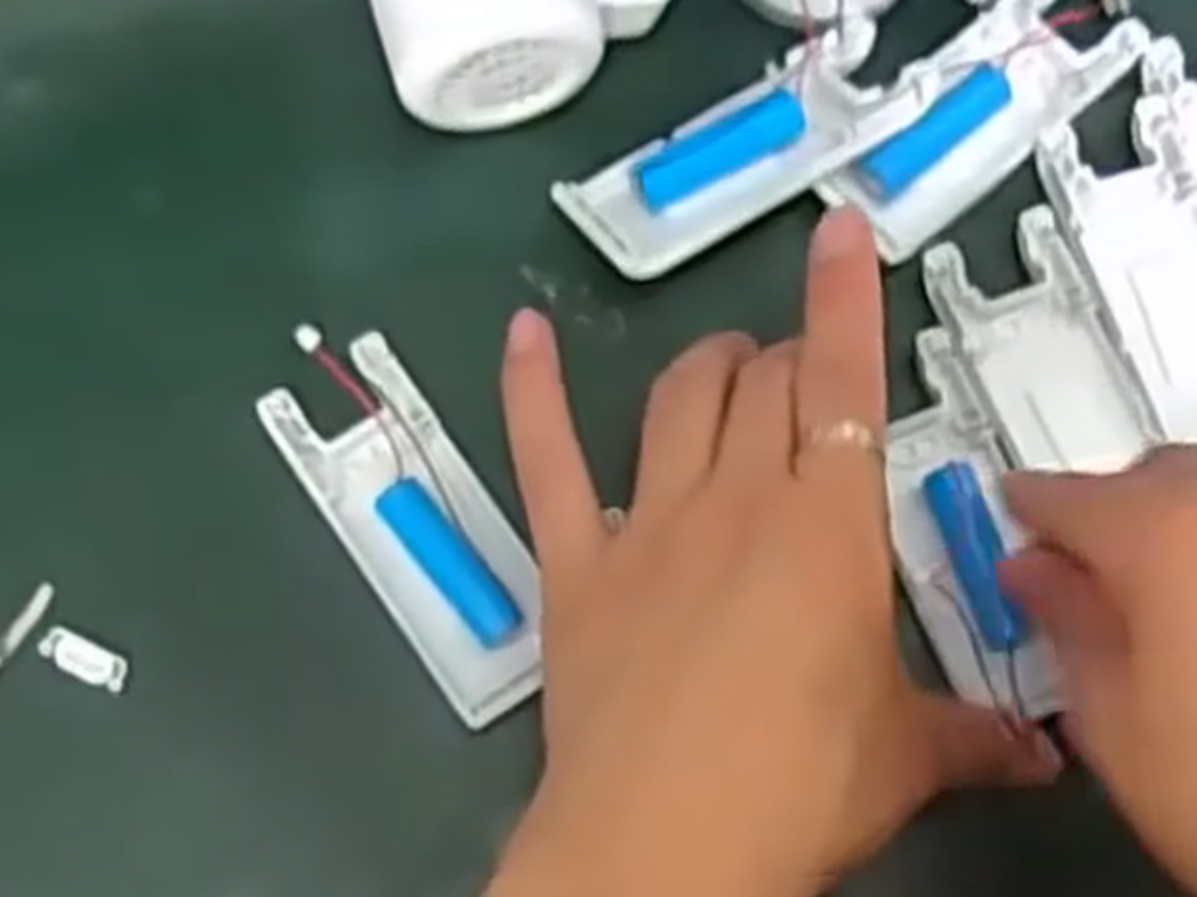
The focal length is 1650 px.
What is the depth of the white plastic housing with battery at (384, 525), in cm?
43.0
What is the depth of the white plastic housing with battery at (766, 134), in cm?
45.5
